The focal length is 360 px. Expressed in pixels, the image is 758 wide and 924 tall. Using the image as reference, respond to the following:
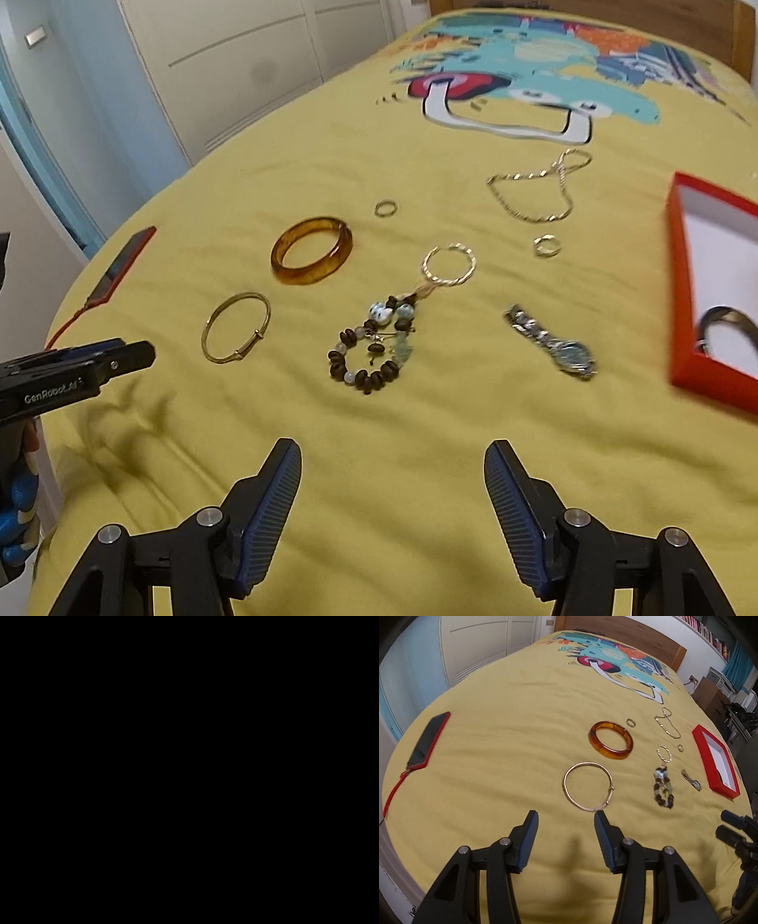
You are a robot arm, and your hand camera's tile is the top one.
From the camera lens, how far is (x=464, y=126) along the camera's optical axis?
41.8cm

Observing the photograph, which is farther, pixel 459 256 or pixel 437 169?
pixel 437 169

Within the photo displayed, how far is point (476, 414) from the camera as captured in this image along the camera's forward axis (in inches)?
7.58

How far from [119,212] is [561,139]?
1554 millimetres

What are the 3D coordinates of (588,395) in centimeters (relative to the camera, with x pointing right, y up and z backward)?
(12.1, -4.7, -18.0)

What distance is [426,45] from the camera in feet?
2.983

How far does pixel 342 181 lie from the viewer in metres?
0.384

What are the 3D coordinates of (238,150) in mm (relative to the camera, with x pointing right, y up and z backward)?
(-264, 305, -603)

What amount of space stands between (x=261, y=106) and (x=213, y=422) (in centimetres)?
119.4

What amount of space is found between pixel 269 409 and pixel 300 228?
0.582ft

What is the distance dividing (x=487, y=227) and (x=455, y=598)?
0.860ft

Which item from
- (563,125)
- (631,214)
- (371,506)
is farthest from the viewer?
(563,125)

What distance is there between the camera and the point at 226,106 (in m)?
0.952

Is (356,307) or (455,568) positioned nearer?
(455,568)

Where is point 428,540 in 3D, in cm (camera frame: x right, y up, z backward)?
(2.4, -11.6, -15.2)

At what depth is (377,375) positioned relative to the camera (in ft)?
0.725

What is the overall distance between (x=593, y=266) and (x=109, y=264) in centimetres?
65.0

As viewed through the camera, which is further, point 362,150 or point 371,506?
point 362,150

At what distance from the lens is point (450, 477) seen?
6.79 inches

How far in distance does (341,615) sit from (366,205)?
32.7cm

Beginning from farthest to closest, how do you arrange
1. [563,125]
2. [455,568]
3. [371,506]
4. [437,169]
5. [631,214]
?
[563,125] → [437,169] → [631,214] → [371,506] → [455,568]

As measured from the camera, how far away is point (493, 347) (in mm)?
217

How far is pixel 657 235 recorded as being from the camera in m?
0.238
